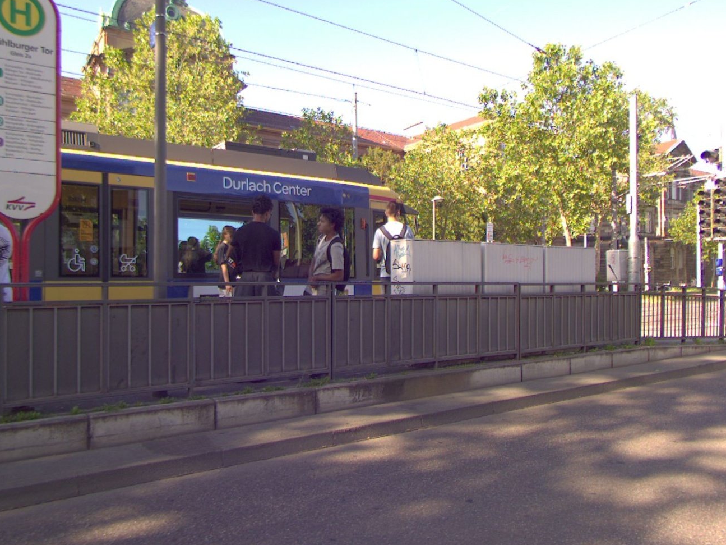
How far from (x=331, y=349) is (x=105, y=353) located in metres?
2.11

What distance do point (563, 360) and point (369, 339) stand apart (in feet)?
10.3

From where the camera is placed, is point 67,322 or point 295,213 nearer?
point 67,322

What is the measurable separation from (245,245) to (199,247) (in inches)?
135

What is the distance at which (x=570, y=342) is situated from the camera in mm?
7843

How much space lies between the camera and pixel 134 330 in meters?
4.34

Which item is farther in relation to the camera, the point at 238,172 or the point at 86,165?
the point at 238,172

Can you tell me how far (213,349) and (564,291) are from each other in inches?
203

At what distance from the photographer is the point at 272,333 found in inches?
200

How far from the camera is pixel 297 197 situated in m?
9.46

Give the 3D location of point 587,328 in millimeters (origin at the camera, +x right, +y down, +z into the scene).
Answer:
(3189, 764, 8132)

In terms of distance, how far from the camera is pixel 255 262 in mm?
5367

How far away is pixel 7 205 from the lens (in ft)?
12.9

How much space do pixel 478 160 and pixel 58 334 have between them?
3320 centimetres

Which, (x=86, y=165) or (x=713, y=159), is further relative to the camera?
(x=713, y=159)

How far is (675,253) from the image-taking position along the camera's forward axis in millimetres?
78816

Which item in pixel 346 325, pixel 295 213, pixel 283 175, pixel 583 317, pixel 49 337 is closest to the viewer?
pixel 49 337

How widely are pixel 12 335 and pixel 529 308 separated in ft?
19.2

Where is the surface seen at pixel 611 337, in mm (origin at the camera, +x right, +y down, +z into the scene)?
(3682, 917, 8485)

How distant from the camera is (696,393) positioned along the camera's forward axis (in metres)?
6.96

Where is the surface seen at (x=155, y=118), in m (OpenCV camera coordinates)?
(-1.77, -1.26, 4.59)

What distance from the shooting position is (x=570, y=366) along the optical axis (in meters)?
7.60

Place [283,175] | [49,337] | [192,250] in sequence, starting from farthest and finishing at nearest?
1. [283,175]
2. [192,250]
3. [49,337]
